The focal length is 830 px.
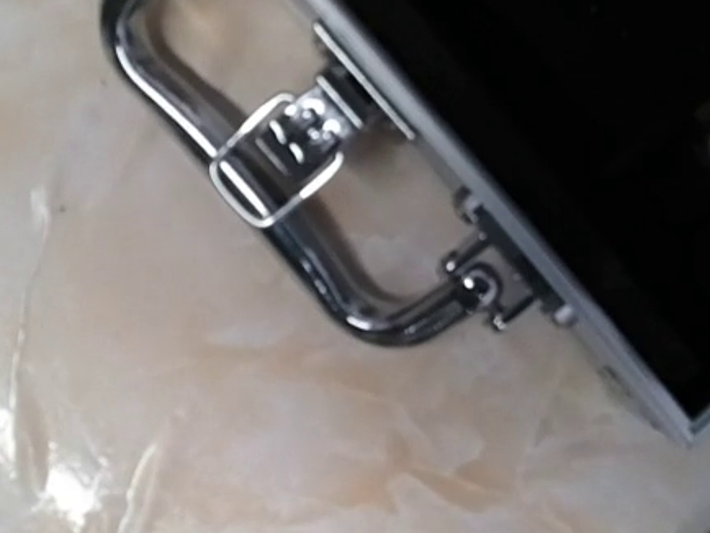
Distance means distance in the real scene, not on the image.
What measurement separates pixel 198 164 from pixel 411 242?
2.03 inches

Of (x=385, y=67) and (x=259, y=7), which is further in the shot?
(x=259, y=7)

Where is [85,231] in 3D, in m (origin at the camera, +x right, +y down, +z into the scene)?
(-0.062, -0.008, 0.185)

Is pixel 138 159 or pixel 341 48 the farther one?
pixel 138 159

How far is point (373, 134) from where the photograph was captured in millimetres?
189

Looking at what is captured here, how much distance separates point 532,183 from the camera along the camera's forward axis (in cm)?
16.3

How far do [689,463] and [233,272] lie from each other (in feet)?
0.406

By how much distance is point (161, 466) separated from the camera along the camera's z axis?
19.1cm

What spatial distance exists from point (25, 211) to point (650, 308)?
0.139m

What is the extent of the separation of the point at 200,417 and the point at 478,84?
0.098 meters

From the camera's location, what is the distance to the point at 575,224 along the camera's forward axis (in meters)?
0.165

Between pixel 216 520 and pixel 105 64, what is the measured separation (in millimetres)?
111

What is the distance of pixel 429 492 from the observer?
19.7 centimetres

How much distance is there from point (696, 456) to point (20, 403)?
0.549ft

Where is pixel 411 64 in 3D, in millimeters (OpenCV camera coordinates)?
(11, -39, 158)

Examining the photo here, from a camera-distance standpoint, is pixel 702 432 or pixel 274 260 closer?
pixel 702 432

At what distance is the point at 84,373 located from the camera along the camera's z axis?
18.8cm

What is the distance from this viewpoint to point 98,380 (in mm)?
188

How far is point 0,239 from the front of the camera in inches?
7.24

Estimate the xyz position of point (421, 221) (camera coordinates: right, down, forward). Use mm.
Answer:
(15, -10, 192)

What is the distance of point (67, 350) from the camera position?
18.7 centimetres
